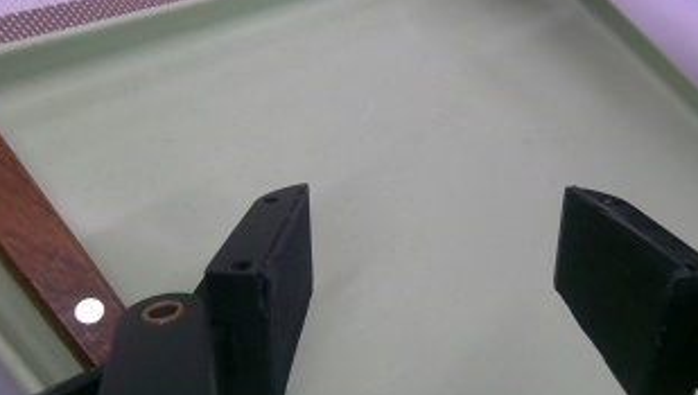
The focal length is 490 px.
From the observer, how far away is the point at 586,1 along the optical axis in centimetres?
33.4

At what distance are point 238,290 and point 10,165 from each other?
0.085 m

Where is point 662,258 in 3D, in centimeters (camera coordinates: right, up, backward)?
(4.8, -0.9, -7.1)

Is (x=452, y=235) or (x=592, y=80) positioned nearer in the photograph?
(x=452, y=235)

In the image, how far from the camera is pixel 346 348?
14.2 centimetres

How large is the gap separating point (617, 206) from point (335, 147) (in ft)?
0.362

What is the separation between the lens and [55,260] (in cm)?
11.6

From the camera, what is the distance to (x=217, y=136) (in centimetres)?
16.5

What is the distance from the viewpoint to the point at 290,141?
0.175 m

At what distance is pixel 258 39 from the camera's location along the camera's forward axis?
0.196 m

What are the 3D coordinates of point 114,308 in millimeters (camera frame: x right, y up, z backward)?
(-54, -26, -116)

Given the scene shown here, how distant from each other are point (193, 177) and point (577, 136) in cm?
19.5

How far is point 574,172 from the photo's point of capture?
0.763 ft

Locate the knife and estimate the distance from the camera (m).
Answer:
(14, 222), 0.117 m

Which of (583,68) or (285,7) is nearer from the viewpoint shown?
(285,7)

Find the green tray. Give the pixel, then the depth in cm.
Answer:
[450, 91], 22.7 cm

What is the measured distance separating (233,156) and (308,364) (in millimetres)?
71

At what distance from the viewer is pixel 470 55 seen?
0.249 meters

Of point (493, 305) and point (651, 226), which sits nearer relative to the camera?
point (651, 226)
